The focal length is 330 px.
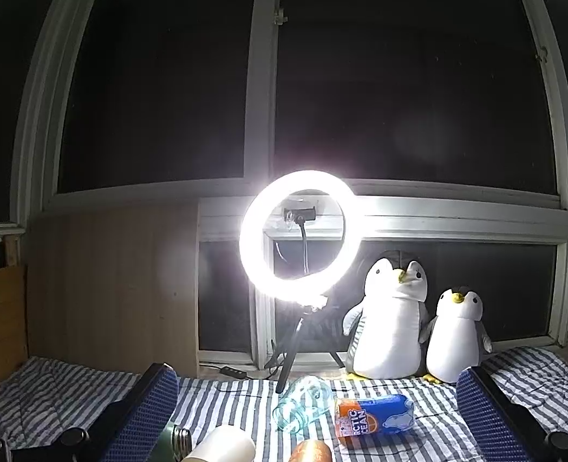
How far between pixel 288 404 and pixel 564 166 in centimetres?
105.8

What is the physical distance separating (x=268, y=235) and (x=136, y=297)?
0.363 metres

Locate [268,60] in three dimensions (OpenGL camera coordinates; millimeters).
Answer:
(-50, 457, -809)

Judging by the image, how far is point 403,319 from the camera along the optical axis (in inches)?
27.72

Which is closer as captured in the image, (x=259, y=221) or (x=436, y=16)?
(x=259, y=221)

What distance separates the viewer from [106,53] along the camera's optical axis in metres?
0.869

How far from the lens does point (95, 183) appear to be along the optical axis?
2.829ft

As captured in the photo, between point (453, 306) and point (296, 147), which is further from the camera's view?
point (296, 147)

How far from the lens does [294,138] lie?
84.5cm

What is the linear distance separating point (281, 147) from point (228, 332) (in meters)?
0.512

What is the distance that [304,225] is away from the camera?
74.9cm

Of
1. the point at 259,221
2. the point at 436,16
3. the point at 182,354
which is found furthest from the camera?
the point at 436,16

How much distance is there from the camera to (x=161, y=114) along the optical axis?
0.850m

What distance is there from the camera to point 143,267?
767mm

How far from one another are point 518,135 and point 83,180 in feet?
4.347

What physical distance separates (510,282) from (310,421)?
28.81 inches

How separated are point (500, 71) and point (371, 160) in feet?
1.868

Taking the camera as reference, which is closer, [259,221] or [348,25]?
[259,221]

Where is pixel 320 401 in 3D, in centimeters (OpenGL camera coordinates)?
(6.1, -29.8, -53.1)

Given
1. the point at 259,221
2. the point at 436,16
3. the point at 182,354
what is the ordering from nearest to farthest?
the point at 259,221
the point at 182,354
the point at 436,16

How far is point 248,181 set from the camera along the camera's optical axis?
0.810 metres

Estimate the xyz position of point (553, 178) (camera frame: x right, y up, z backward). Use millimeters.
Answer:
(855, 201, -811)

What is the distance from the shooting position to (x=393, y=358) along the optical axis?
2.256ft
